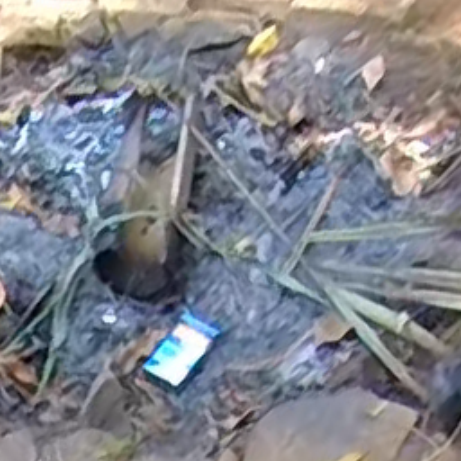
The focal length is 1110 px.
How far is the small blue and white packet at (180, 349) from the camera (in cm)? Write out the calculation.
Endpoints: (204, 319), (158, 381)
Physical size ~ 9.6 cm
Size in the image = sqrt((204 - 158)**2 + (381 - 319)**2) = 77 px
Depth = focal length * physical size / size in the image = 1110 * 9.6 / 77 = 138.4 cm
